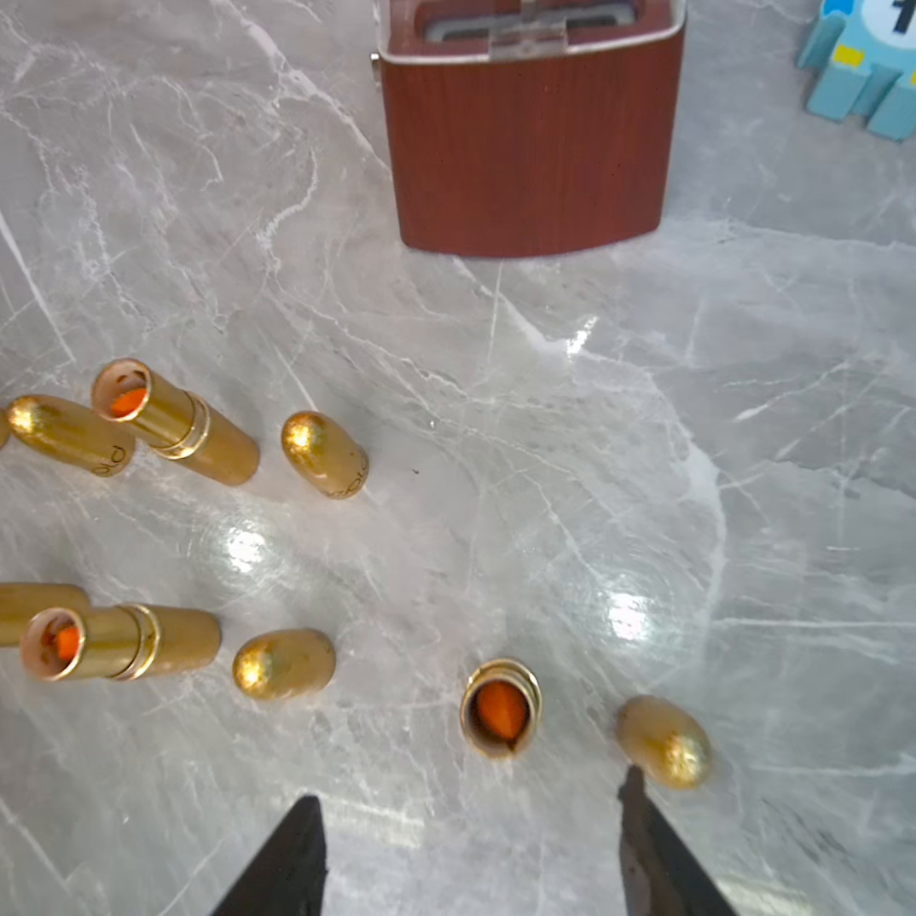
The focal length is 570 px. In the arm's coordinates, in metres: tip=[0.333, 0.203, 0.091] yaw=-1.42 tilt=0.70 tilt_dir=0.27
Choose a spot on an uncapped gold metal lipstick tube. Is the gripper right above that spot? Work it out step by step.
Uncapped gold metal lipstick tube: at (501, 709)
Going straight down, the gripper lands at: (503, 746)
Gap right in the image ≈ 0.002 m
Gap up in the image ≈ 0.015 m
Image right, in the arm's axes = (cos(yaw), sin(yaw)) = (cos(-1.42), sin(-1.42)) = (0.150, -0.989)
Image up, in the arm's axes = (-sin(yaw), cos(yaw)) = (0.989, 0.150)
Move = gap right * image right + gap up * image up = 0.002 * (0.150, -0.989) + 0.015 * (0.989, 0.150) = (0.015, 0.000) m
Target = tip + move = (0.333, 0.203) + (0.015, 0.000) = (0.348, 0.203) m
Distance to move = sqrt(0.015^2 + 0.000^2) = 0.015 m
Lined up (within 0.02 m)? 0.015 < 0.02, so yes
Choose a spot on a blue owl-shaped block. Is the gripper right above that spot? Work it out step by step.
Blue owl-shaped block: at (895, 54)
Going straight down, the gripper lands at: (503, 746)
Gap right in the image ≈ 0.133 m
Gap up in the image ≈ 0.206 m
Image right, in the arm's axes = (cos(yaw), sin(yaw)) = (cos(-1.42), sin(-1.42)) = (0.150, -0.989)
Image up, in the arm's axes = (-sin(yaw), cos(yaw)) = (0.989, 0.150)
Move = gap right * image right + gap up * image up = 0.133 * (0.150, -0.989) + 0.206 * (0.989, 0.150) = (0.224, -0.101) m
Target = tip + move = (0.333, 0.203) + (0.224, -0.101) = (0.557, 0.102) m
Distance to move = sqrt(0.224^2 + (-0.101)^2) = 0.246 m
Lined up (within 0.02 m)? 0.246 >= 0.02, so no
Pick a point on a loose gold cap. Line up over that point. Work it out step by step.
Loose gold cap: at (323, 457)
Going straight down, the gripper lands at: (503, 746)
Gap right in the image ≈ -0.051 m
Gap up in the image ≈ 0.078 m
Image right, in the arm's axes = (cos(yaw), sin(yaw)) = (cos(-1.42), sin(-1.42)) = (0.150, -0.989)
Image up, in the arm's axes = (-sin(yaw), cos(yaw)) = (0.989, 0.150)
Move = gap right * image right + gap up * image up = -0.051 * (0.150, -0.989) + 0.078 * (0.989, 0.150) = (0.069, 0.062) m
Target = tip + move = (0.333, 0.203) + (0.069, 0.062) = (0.402, 0.265) m
Distance to move = sqrt(0.069^2 + 0.062^2) = 0.093 m
Lined up to begin with (within 0.02 m)? 0.093 >= 0.02, so no
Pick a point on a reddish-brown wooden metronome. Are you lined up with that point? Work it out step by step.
Reddish-brown wooden metronome: at (532, 150)
Going straight down, the gripper lands at: (503, 746)
Gap right in the image ≈ 0.011 m
Gap up in the image ≈ 0.166 m
Image right, in the arm's axes = (cos(yaw), sin(yaw)) = (cos(-1.42), sin(-1.42)) = (0.150, -0.989)
Image up, in the arm's axes = (-sin(yaw), cos(yaw)) = (0.989, 0.150)
Move = gap right * image right + gap up * image up = 0.011 * (0.150, -0.989) + 0.166 * (0.989, 0.150) = (0.166, 0.014) m
Target = tip + move = (0.333, 0.203) + (0.166, 0.014) = (0.499, 0.217) m
Distance to move = sqrt(0.166^2 + 0.014^2) = 0.167 m
Lined up (within 0.02 m)? 0.167 >= 0.02, so no
